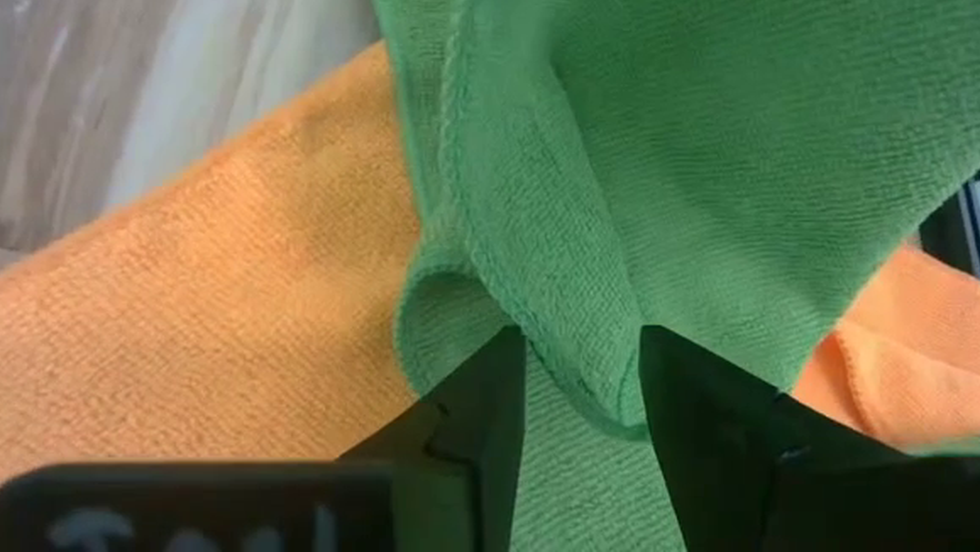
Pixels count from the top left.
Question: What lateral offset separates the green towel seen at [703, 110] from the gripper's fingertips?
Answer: About 0.032 metres to the right.

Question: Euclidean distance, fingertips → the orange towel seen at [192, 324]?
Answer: Looks like 0.085 metres.

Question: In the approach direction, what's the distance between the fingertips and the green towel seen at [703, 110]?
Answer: 0.042 metres.

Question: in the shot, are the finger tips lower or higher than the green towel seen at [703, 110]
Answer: The finger tips are lower in the shot.

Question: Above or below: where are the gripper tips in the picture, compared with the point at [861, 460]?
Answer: In the picture, the gripper tips are above the point at [861, 460].

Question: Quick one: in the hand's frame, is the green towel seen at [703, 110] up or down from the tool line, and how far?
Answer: 0.040 metres up relative to the gripper axis.

